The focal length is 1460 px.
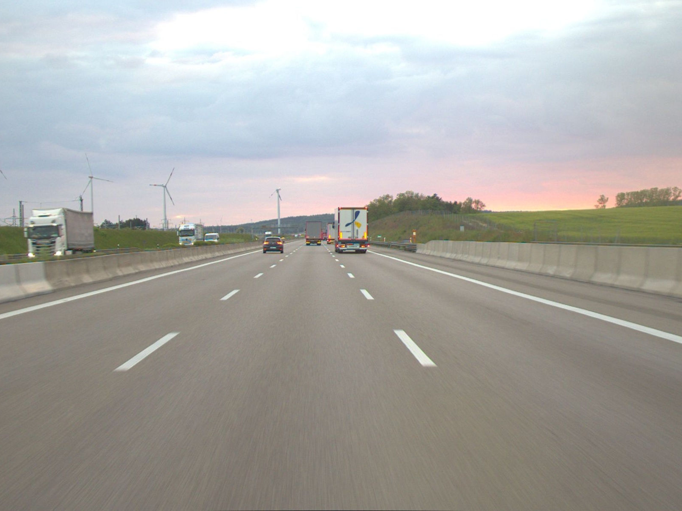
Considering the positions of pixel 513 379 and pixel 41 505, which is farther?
pixel 513 379

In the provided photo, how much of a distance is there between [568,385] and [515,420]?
9.85ft

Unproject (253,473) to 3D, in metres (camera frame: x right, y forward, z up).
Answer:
(-0.57, 9.49, -1.41)

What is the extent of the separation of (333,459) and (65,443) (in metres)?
2.14

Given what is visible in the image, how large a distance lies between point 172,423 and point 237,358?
633cm

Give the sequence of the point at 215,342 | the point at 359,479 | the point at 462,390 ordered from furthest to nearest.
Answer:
1. the point at 215,342
2. the point at 462,390
3. the point at 359,479

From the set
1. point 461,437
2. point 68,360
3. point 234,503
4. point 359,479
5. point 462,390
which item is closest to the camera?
point 234,503

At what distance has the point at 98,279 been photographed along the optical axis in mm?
44448

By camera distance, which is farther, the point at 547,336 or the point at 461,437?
the point at 547,336

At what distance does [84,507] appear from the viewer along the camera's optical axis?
8318 millimetres

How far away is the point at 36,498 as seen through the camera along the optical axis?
8.63 m

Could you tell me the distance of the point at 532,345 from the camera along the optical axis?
66.3 feet

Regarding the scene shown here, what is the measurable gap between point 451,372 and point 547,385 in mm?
1664

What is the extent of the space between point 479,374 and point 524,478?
22.7ft

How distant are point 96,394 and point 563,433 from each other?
5037 millimetres

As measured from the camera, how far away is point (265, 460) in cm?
1000

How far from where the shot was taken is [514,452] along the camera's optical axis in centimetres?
1044

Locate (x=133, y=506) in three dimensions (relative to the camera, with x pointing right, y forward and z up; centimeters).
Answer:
(-119, 838, -143)

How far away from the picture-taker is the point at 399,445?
10774 millimetres

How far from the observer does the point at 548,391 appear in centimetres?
1459

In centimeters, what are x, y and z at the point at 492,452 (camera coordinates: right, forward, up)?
(108, 1043, -139)

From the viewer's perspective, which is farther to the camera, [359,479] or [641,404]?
[641,404]

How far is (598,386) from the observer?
49.2 feet
